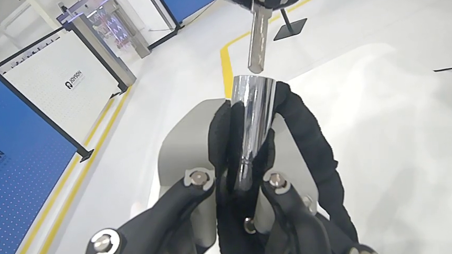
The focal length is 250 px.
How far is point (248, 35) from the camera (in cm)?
287.7
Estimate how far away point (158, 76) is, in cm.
355.0
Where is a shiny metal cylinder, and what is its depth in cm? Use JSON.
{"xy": [252, 102], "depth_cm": 10.9}
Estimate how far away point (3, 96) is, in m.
2.080
